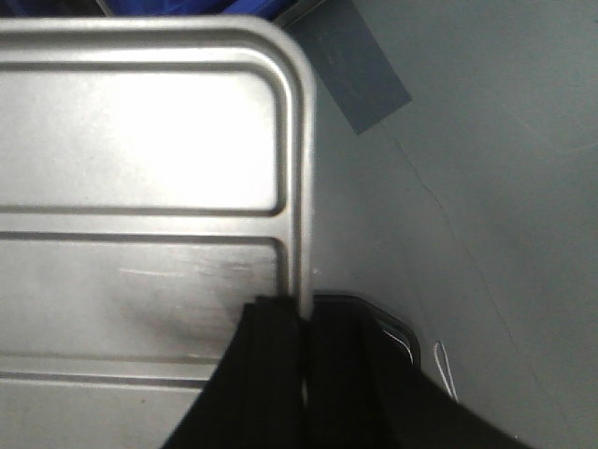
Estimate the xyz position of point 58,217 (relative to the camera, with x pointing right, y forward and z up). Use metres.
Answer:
(-0.061, 0.117, -0.002)

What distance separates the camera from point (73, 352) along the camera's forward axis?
12.5 cm

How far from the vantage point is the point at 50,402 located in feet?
0.442

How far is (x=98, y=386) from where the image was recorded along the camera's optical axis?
129mm

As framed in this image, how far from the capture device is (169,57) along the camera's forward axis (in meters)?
0.112

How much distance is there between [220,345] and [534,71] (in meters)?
1.030

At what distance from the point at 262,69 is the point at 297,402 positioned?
75 mm

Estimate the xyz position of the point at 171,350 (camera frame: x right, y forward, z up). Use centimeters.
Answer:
(-3.4, 12.3, -3.8)

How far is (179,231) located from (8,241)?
0.157ft

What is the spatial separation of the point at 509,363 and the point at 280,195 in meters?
0.976

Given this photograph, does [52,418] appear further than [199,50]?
Yes

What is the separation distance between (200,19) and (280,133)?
0.104ft

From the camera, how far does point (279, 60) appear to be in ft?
0.357

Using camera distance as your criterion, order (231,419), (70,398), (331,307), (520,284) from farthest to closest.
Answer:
(520,284), (70,398), (331,307), (231,419)

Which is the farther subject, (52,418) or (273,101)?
(52,418)

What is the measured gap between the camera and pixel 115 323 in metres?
0.122

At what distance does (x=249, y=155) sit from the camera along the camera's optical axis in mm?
116

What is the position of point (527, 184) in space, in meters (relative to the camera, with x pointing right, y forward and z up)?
(0.472, 0.961, 0.049)

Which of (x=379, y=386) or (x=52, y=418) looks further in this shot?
(x=52, y=418)

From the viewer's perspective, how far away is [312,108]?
0.111 m

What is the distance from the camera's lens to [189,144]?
0.382ft

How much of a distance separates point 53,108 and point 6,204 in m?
0.027

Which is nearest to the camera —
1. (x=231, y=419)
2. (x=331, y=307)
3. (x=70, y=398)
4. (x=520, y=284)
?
(x=231, y=419)
